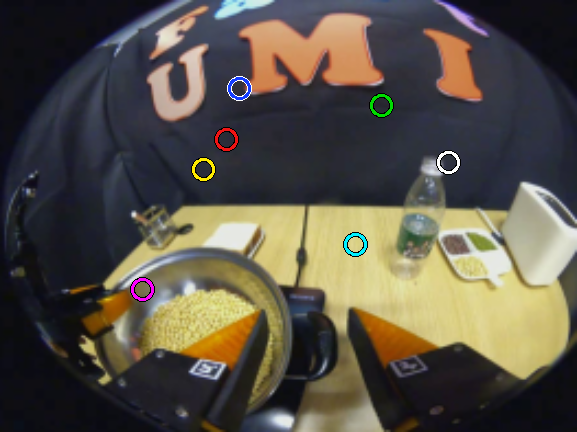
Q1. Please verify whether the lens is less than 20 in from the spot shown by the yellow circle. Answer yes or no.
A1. no

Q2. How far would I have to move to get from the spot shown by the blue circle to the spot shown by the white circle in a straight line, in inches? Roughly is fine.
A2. 25

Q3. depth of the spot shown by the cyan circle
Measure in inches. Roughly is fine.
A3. 16

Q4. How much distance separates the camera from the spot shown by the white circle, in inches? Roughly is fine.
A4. 19

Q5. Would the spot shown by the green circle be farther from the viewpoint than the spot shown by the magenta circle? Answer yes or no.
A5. yes

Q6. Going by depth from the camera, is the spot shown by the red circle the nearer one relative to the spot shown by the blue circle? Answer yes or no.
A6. no

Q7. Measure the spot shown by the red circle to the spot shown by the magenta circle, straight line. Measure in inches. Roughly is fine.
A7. 20

